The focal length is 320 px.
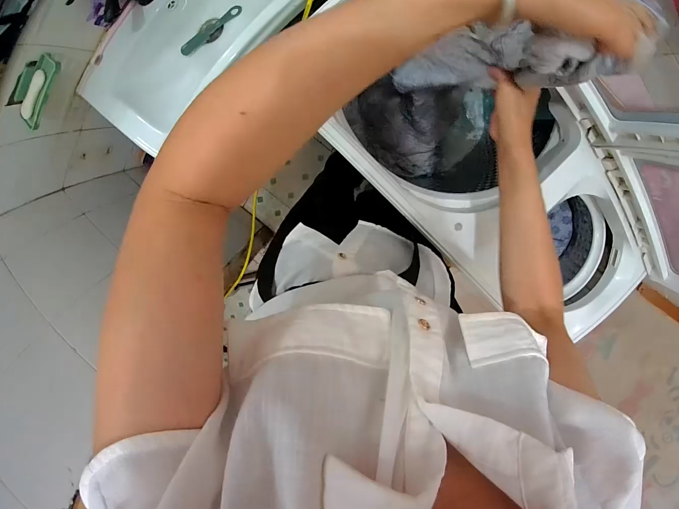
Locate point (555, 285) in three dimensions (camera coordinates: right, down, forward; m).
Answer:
(0.251, 0.034, 0.305)

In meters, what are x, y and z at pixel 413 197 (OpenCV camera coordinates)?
(0.112, -0.088, 0.469)

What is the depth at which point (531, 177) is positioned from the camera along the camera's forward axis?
1.010 ft

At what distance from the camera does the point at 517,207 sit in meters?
0.32

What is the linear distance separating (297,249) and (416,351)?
0.27 m

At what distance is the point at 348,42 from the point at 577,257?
2.553ft

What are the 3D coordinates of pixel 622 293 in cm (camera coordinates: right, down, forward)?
(60.0, 7.6, 46.6)

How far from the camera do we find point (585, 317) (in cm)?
50.2

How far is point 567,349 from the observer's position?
0.25m

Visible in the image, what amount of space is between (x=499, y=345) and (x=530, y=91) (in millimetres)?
296

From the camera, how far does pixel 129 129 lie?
48.4 centimetres

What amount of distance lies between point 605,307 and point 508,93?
1.696ft

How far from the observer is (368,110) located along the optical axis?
2.550 feet

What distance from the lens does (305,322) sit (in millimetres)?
190

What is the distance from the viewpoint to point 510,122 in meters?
0.30

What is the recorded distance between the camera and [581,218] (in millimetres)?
611

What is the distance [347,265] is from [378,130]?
556mm
